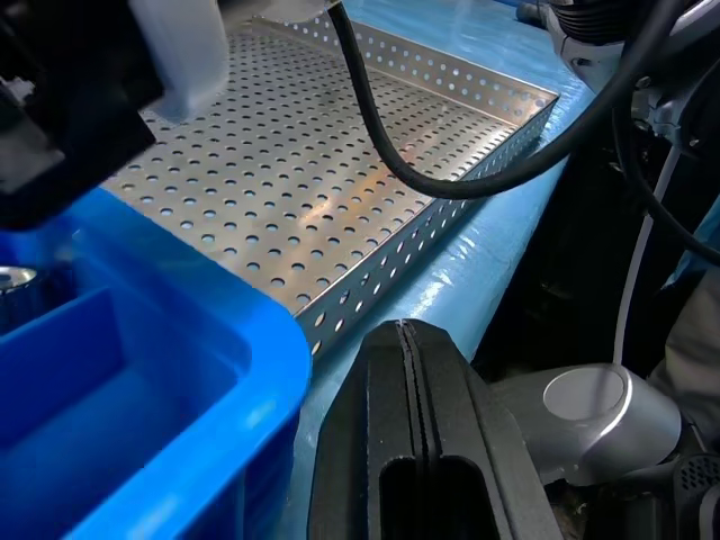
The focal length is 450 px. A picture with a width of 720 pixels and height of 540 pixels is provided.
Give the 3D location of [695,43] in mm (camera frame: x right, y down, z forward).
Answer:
(132, -91, 174)

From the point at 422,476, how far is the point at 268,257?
16.3 centimetres

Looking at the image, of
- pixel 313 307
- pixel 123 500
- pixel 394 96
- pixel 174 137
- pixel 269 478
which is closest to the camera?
pixel 123 500

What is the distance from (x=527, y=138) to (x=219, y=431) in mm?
350

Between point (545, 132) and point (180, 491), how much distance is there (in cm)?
42.7

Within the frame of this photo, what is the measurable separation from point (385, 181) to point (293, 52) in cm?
22.2

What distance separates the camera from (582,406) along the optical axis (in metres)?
0.311

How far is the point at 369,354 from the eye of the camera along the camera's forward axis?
8.1 cm

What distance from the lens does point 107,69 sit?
0.235 feet

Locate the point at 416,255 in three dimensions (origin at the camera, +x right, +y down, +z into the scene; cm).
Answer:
(3.0, -0.9, 24.4)

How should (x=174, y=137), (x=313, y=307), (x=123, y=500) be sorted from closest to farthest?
(x=123, y=500) → (x=313, y=307) → (x=174, y=137)

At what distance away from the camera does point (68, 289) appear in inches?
5.40

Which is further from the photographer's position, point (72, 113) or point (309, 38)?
point (309, 38)

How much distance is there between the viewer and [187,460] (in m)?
0.074

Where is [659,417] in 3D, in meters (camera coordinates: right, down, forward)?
(0.206, 0.101, 0.303)

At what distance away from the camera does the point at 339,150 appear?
302 millimetres

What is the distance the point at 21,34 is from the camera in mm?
64

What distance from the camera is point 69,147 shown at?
0.075m

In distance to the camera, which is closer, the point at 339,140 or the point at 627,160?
the point at 627,160

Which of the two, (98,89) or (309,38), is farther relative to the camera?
(309,38)

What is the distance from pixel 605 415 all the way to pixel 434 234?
0.584 feet

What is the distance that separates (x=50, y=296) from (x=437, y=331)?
123 millimetres

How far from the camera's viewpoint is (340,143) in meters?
0.308
